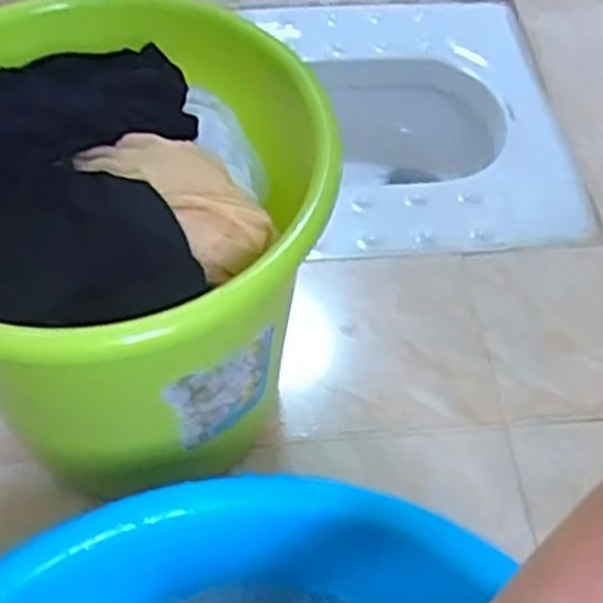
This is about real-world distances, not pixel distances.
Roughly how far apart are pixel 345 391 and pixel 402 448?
0.078 metres

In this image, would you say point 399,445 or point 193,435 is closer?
point 193,435

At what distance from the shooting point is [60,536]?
0.512m

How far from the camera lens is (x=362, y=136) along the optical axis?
1.129 m

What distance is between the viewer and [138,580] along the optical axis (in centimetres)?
55.8

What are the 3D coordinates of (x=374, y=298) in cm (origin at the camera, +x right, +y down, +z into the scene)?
(7.4, -0.3, 85.2)

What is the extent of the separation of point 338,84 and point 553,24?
281 millimetres

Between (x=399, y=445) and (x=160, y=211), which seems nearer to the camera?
(x=160, y=211)

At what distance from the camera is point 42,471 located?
70.1 centimetres

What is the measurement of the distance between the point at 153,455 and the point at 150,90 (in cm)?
26.7

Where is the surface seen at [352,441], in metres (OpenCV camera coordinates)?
(0.046, 0.124, 0.738)

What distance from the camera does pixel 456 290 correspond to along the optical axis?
0.852 m

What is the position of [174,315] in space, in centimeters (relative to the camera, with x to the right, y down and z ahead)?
(-7.0, 0.8, 45.7)

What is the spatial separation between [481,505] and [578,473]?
9.1 cm

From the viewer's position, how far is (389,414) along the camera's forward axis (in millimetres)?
760

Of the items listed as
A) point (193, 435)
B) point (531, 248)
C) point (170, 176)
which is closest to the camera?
point (170, 176)

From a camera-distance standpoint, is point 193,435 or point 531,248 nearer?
point 193,435

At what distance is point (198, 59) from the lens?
2.051 feet

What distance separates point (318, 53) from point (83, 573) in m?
0.762

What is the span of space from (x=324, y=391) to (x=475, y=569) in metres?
0.282

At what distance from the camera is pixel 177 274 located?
478mm

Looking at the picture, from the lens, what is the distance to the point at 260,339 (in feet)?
1.881

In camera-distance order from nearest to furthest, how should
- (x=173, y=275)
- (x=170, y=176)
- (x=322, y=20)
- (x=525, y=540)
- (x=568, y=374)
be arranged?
(x=173, y=275)
(x=170, y=176)
(x=525, y=540)
(x=568, y=374)
(x=322, y=20)
